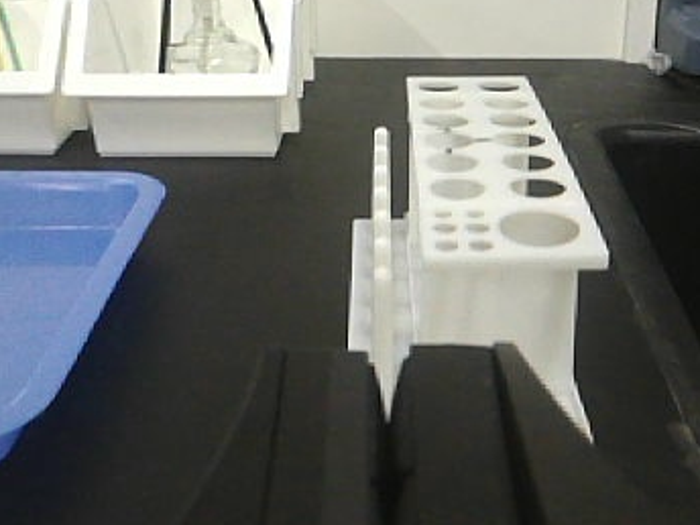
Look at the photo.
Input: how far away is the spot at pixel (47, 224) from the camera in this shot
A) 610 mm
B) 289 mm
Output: A
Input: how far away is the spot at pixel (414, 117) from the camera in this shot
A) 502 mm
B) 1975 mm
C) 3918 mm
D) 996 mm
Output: A
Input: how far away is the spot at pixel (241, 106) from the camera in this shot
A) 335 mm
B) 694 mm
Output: B
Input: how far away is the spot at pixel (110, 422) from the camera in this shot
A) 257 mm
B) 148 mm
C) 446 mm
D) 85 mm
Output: C
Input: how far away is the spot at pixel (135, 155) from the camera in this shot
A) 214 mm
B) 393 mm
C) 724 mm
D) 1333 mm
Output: C
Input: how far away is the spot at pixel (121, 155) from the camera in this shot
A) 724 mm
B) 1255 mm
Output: A
